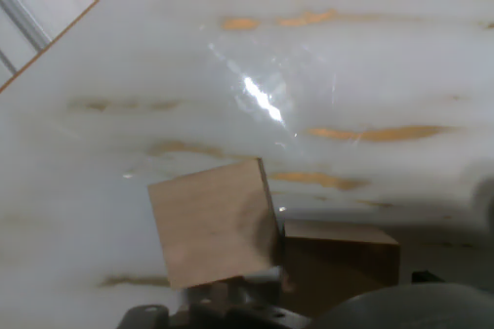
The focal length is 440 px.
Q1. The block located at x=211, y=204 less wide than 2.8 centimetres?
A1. nope

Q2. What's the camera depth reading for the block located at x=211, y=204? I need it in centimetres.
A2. 19.2 centimetres

